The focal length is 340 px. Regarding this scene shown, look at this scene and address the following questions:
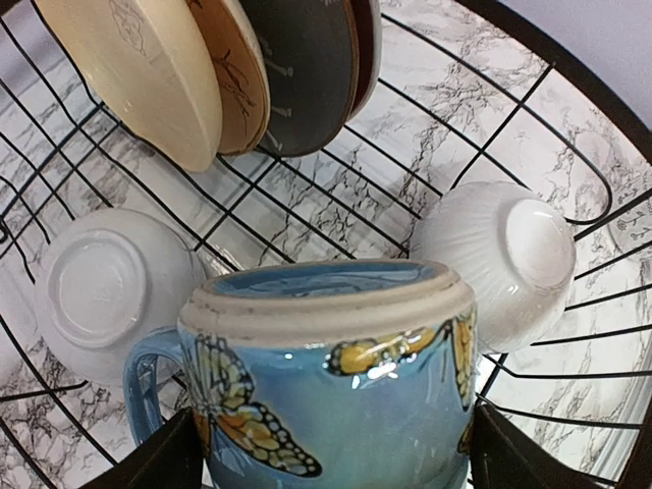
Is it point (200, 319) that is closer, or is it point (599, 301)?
point (200, 319)

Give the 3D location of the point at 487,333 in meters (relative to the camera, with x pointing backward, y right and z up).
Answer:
(-0.179, 0.088, -0.046)

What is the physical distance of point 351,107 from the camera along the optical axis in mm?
168

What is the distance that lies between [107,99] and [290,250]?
19.1 cm

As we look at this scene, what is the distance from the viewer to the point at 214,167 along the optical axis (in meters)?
0.255

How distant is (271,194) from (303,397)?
8.24 inches

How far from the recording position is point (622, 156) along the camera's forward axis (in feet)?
1.073

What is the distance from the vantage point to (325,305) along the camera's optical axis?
67 mm

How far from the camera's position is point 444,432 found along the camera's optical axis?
0.069 metres

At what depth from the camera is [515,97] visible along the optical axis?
0.319 m

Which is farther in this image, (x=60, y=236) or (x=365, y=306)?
(x=60, y=236)

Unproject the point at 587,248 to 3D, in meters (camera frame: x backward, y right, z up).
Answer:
(-0.275, 0.251, 0.004)

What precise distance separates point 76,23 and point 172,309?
0.203 meters

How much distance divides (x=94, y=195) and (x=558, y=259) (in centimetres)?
33.7

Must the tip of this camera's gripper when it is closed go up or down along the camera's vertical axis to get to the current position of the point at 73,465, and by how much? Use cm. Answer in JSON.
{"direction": "down", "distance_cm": 10.9}

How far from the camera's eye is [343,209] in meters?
0.256

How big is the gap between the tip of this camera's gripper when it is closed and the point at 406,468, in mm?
33

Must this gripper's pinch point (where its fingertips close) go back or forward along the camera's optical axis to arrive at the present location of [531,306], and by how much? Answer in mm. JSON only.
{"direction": "forward", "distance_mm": 71}

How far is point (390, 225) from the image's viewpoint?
0.256 metres

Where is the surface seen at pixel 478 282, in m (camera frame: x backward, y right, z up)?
(-0.170, 0.077, -0.016)

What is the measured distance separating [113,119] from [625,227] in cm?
50.8

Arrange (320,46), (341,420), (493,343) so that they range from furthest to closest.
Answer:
(493,343), (320,46), (341,420)

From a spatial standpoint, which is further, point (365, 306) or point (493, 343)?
point (493, 343)

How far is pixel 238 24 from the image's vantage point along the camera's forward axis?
10.8cm

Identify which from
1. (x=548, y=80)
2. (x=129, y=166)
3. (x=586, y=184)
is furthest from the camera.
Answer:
(x=548, y=80)

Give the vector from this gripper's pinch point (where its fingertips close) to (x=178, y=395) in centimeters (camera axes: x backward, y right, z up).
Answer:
(-11.1, -10.5, -4.5)

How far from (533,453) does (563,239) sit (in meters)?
0.149
